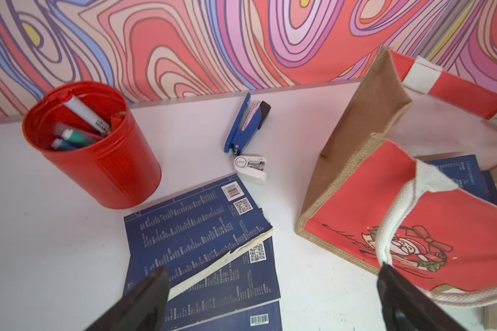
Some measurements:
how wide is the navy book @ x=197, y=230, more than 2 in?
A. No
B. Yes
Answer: B.
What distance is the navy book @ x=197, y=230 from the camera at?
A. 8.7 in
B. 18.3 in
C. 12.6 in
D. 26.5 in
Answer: C.
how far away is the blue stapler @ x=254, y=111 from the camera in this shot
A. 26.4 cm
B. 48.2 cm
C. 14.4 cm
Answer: B.
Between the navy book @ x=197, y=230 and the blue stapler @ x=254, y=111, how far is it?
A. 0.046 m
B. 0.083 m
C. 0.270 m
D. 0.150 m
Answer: C.
